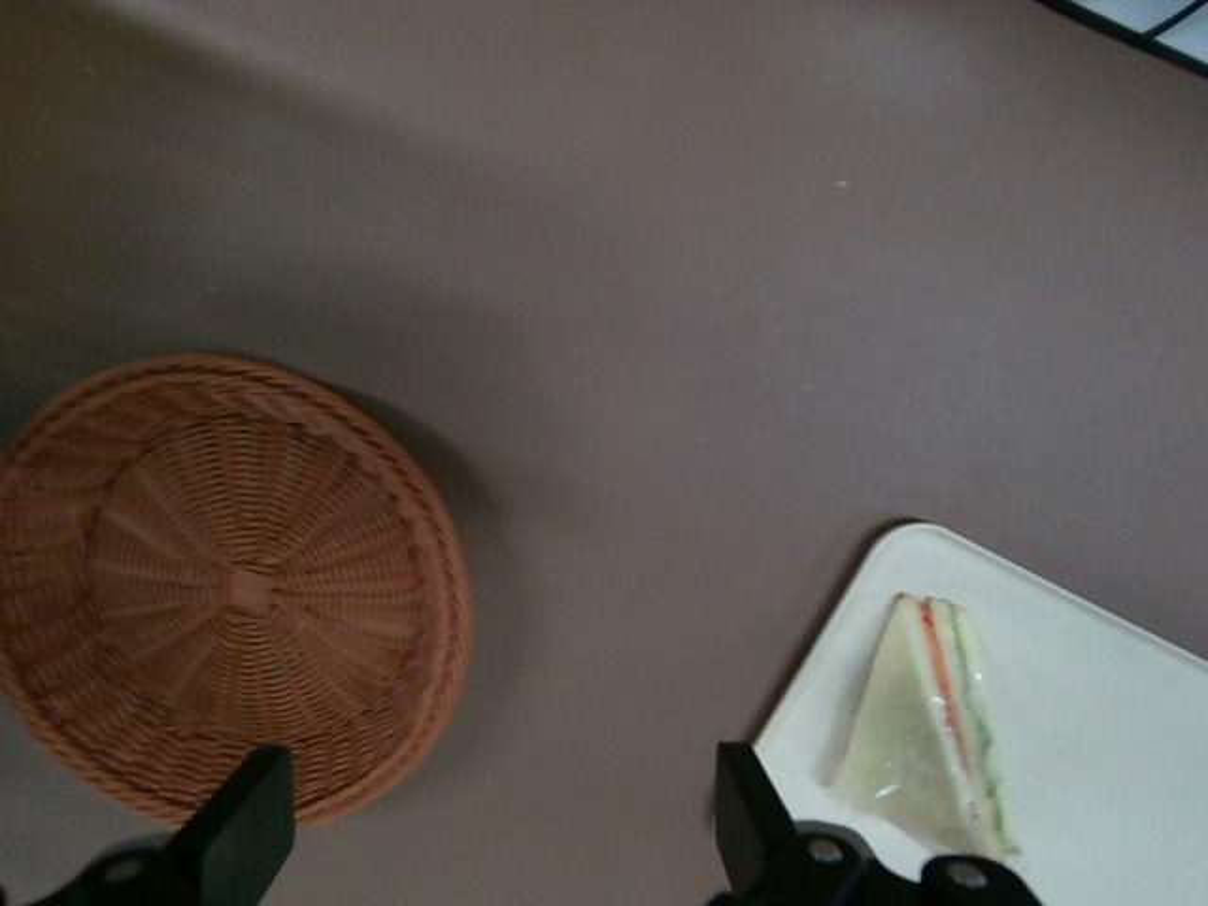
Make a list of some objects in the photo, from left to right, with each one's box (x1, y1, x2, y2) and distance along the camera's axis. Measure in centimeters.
- brown wicker basket: [0, 355, 472, 827]; 45.9 cm
- white tray: [755, 525, 1208, 906]; 48.1 cm
- wrapped sandwich: [834, 595, 1015, 859]; 48.6 cm

